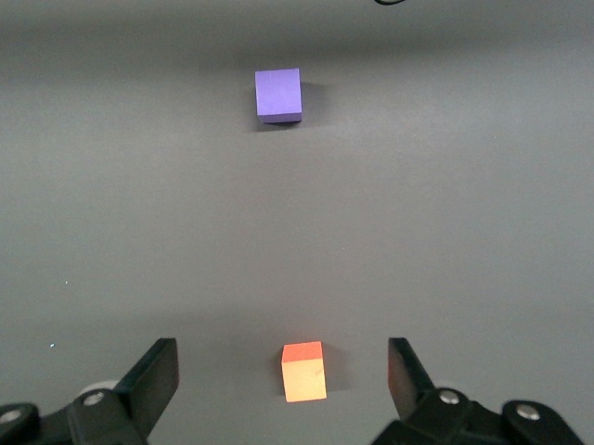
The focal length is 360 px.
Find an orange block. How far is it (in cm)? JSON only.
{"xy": [303, 372], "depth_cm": 53.1}
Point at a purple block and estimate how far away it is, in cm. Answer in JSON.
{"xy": [279, 95], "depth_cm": 49.8}
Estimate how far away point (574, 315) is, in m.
0.574
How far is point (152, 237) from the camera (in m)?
0.574
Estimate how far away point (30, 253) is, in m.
0.579
